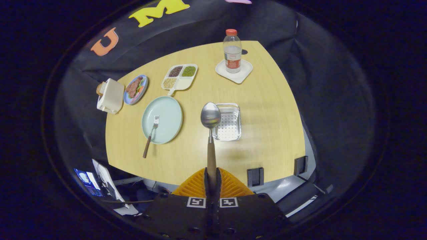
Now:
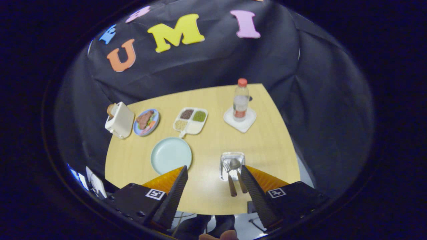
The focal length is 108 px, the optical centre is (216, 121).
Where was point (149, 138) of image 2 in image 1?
[139, 104]
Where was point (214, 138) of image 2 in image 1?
[205, 91]
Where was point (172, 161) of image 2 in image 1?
[163, 122]
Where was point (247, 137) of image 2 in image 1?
[243, 89]
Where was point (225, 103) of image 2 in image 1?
[217, 57]
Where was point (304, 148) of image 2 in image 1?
[305, 111]
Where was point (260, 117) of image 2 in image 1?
[257, 69]
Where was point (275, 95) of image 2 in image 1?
[273, 54]
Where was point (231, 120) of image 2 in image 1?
[224, 72]
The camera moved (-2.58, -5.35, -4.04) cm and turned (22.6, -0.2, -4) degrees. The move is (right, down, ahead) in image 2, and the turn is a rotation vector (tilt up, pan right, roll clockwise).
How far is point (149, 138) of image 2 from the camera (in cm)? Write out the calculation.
Match in image 1: (139, 104)
Lens distortion: too large to triangulate
Depth: about 49.2 cm
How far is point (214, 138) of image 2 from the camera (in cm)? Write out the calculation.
Match in image 1: (205, 91)
Lens distortion: too large to triangulate
Depth: about 45.8 cm
